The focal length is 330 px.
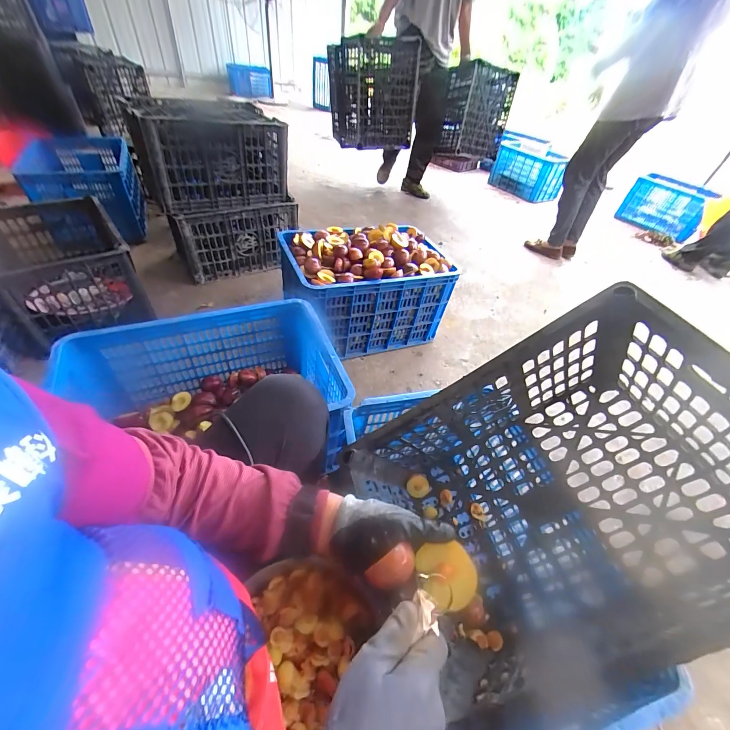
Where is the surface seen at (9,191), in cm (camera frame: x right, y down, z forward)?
(-174.3, -84.8, 161.6)

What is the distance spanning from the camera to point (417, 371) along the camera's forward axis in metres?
1.27

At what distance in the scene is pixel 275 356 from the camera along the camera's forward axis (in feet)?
3.17

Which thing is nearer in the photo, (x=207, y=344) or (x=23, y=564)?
(x=23, y=564)

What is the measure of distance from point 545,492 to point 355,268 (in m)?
0.76

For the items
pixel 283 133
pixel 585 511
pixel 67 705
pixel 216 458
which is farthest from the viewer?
pixel 283 133

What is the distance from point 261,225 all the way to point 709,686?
1798 mm

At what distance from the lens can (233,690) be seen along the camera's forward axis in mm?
233

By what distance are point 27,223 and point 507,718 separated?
5.994 feet

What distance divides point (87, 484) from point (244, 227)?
1.33m

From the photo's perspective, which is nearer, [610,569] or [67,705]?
[67,705]

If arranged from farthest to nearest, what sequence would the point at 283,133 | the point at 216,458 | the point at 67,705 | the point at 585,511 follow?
the point at 283,133
the point at 585,511
the point at 216,458
the point at 67,705

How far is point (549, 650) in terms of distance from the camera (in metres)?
0.50

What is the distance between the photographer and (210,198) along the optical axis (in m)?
1.15

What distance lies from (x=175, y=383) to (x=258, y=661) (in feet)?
2.38

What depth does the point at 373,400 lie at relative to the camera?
2.236 feet

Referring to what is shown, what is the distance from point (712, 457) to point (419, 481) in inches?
17.79

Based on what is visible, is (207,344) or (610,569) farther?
(207,344)

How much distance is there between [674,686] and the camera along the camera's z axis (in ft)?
1.39

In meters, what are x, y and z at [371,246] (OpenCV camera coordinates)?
(0.019, -0.372, 1.036)

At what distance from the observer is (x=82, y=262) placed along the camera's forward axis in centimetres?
92.9

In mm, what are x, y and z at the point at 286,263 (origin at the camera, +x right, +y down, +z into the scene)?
(-244, -314, 1020)

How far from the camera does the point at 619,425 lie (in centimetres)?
58.7
